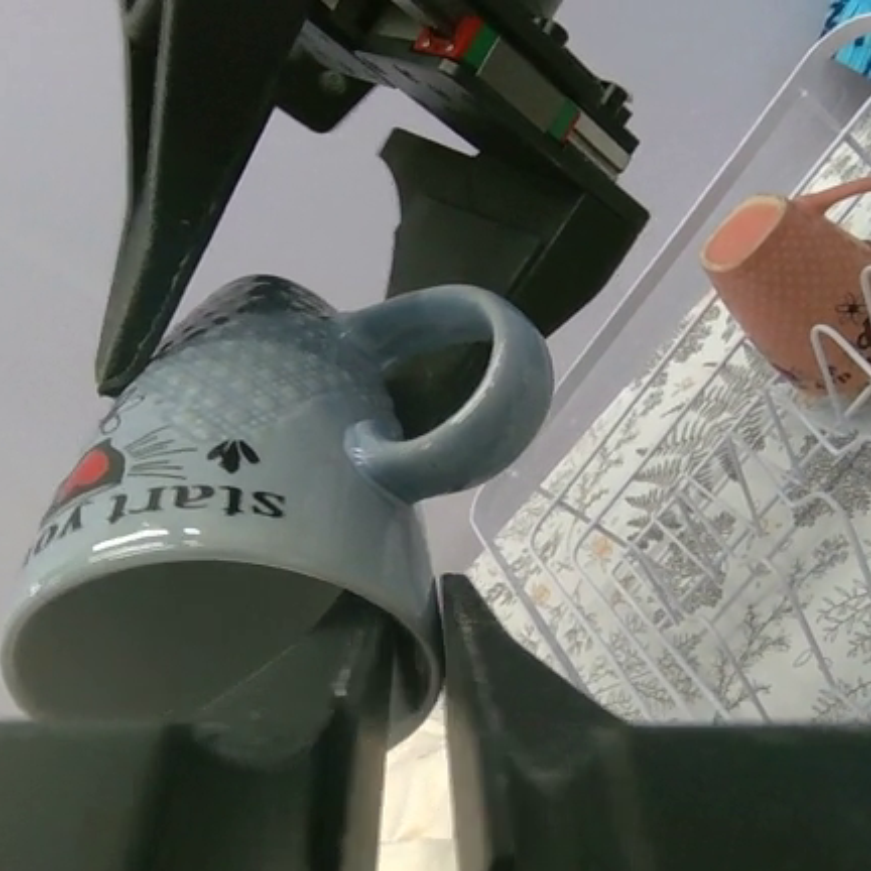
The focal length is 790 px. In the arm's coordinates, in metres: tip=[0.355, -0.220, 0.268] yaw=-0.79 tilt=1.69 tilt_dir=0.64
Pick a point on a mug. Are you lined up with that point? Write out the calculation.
Mug: pixel (244, 492)
Spot straight below the gripper: (416, 586)
Error right in the image ≈ 0.015 m (measured parallel to the ground, though from here the point appears left of the landing spot)
Error up in the image ≈ -0.019 m (measured parallel to the ground, though from here the point appears above the landing spot)
Image right, in the arm's axes = (cos(yaw), sin(yaw)) = (cos(-0.79), sin(-0.79)) = (0.704, -0.710)
Image up, in the arm's axes = (-sin(yaw), cos(yaw)) = (0.710, 0.704)
Move = error right × image right + error up × image up = 0.015 × (0.704, -0.710) + (-0.019) × (0.710, 0.704) = (-0.003, -0.024) m
New position = tip + move = (0.355, -0.220) + (-0.003, -0.024) = (0.352, -0.244) m
Distance to move = √((-0.003)² + (-0.024)²) = 0.024 m
Lined up (within 0.02 m)? 0.024 ≥ 0.02, so no
